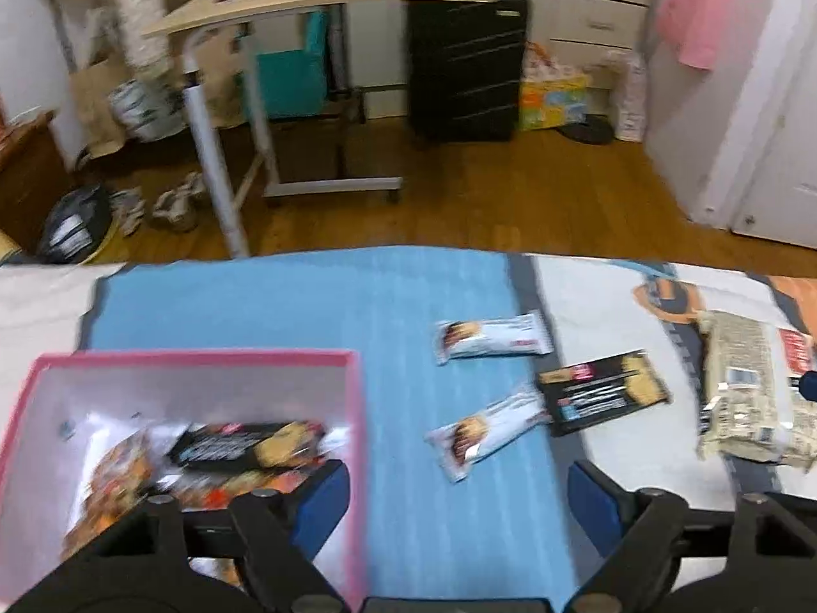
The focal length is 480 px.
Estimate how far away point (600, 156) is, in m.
1.496
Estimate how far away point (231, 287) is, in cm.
47.7
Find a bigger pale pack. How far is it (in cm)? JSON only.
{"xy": [758, 404], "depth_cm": 37.2}
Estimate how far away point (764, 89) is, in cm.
90.4
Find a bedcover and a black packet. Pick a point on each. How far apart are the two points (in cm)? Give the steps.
Bedcover: pixel (333, 308), depth ~ 46.7 cm
Black packet: pixel (605, 389), depth ~ 39.8 cm
Gap across the image ~ 26.2 cm
Depth gap = 46.7 - 39.8 = 6.9 cm
Straight-line distance = sqrt(gap across the image**2 + depth gap**2) = sqrt(26.2**2 + 6.9**2) = 27.1 cm
